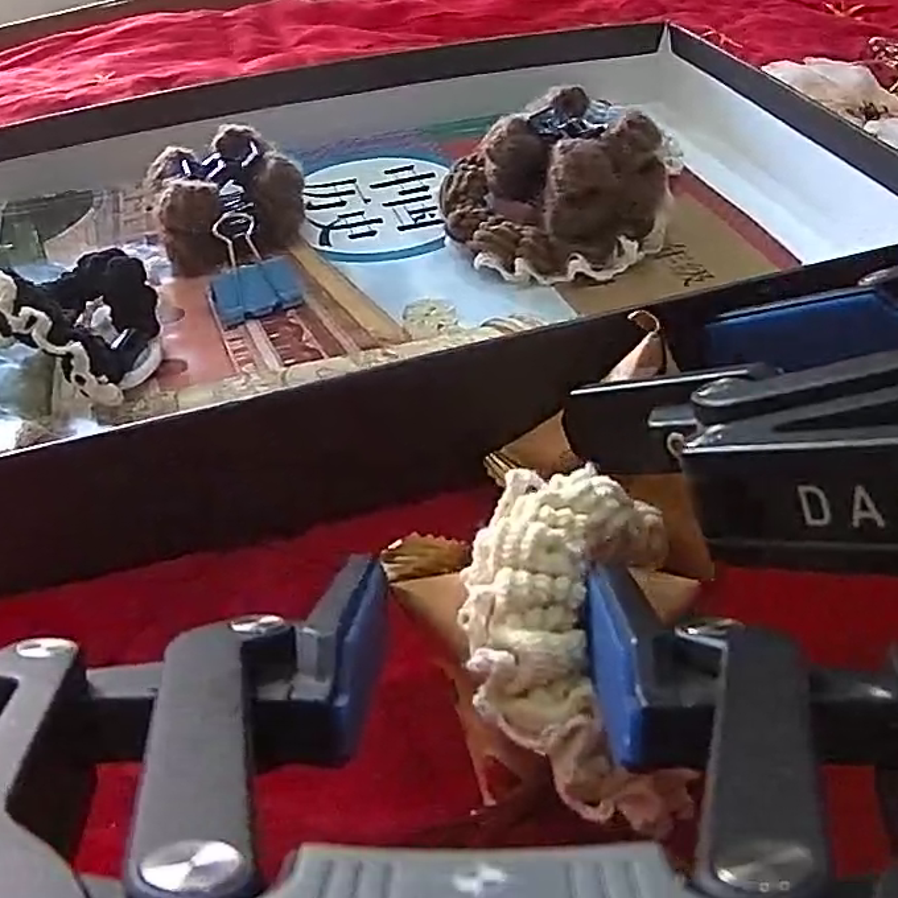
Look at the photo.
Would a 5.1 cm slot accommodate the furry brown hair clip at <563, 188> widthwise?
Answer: no
